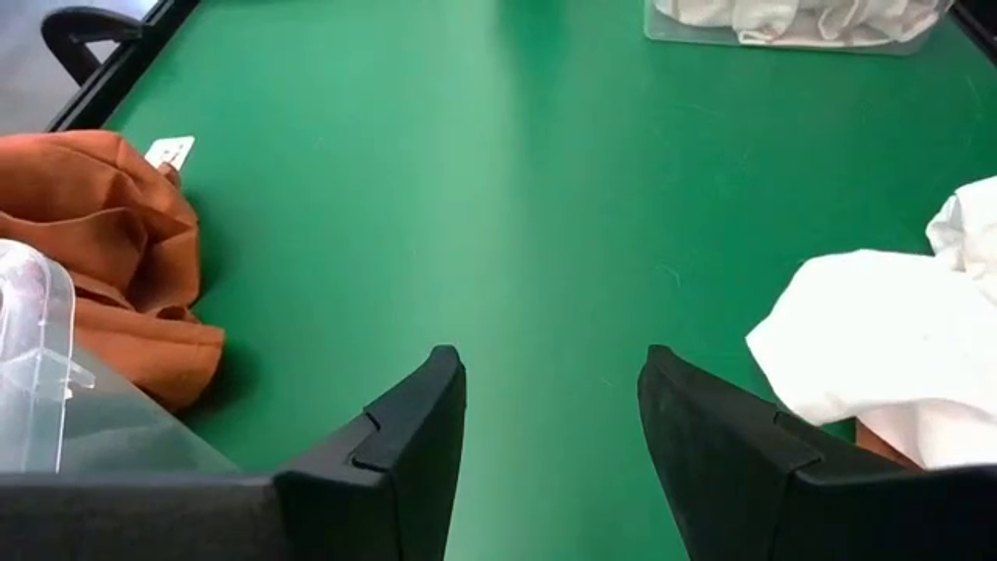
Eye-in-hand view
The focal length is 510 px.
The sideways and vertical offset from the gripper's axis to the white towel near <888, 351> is 13.9 centimeters right and 3.5 centimeters down.
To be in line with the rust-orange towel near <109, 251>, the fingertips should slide 22.1 centimeters left.
